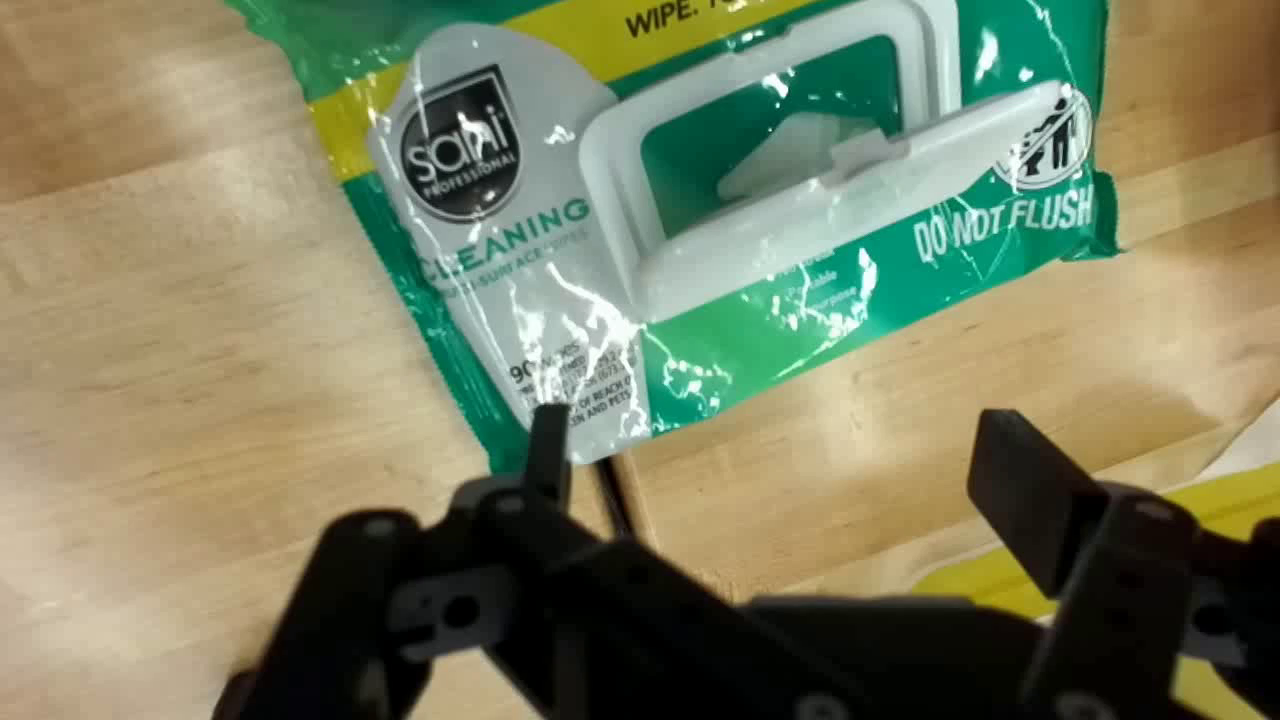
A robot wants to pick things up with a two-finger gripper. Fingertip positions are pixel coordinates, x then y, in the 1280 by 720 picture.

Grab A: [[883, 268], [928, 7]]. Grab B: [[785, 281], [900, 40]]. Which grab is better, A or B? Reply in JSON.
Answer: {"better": "A", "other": "slips"}

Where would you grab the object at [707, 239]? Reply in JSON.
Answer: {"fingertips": [[826, 37], [849, 279]]}

